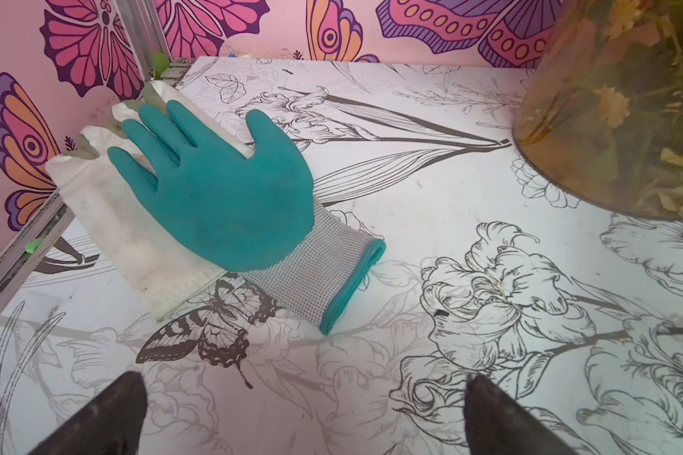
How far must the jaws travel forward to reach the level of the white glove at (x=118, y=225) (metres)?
0.134 metres.

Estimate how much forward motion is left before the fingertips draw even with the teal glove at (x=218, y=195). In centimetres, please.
14.1 centimetres.

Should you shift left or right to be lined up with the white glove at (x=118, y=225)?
Left.

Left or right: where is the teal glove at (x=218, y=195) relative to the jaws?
Left.

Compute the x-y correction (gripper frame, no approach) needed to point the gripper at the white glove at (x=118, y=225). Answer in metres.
Left: 0.129 metres, down: 0.023 metres.

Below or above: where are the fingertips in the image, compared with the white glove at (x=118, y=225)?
Below.

